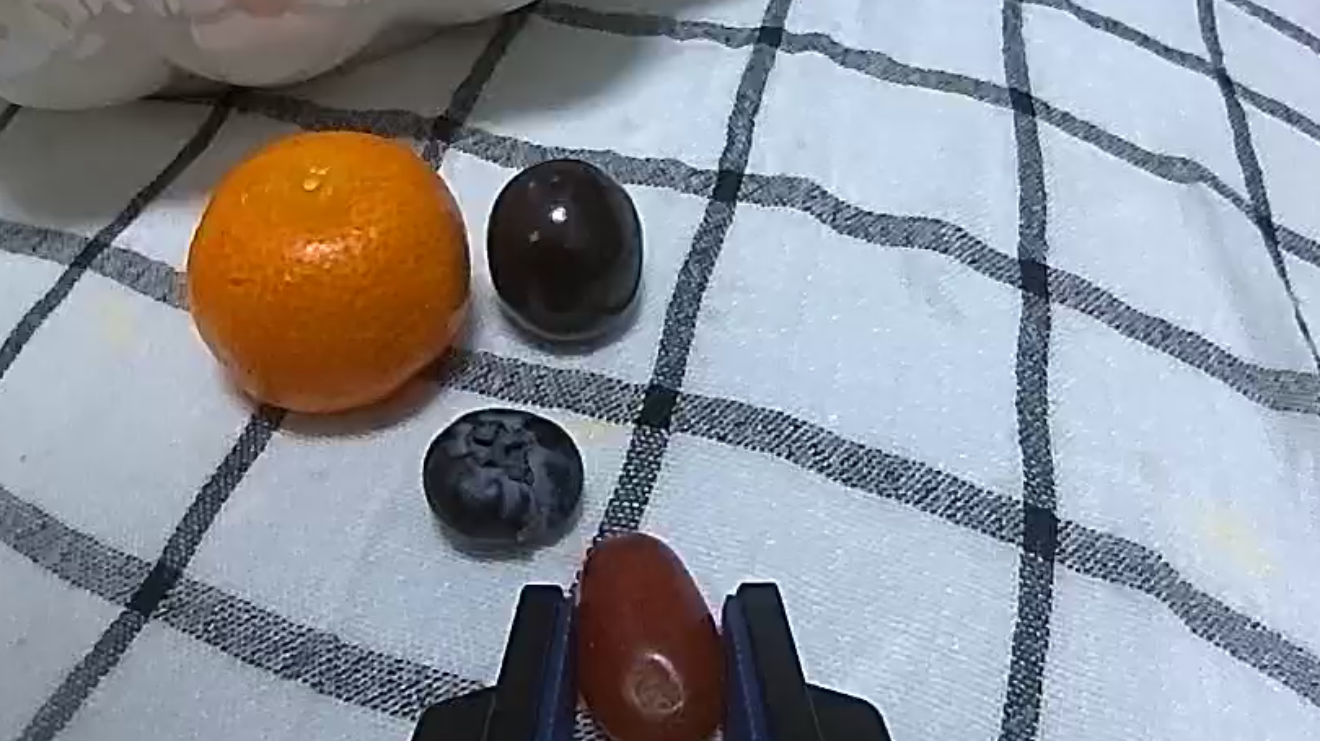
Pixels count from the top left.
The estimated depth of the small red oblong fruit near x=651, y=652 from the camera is 0.113 metres.
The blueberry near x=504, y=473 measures 0.022 metres across.
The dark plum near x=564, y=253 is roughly 0.024 metres across.
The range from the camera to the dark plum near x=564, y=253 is 0.152 metres.
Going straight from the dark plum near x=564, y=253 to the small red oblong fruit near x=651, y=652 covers 0.064 metres.
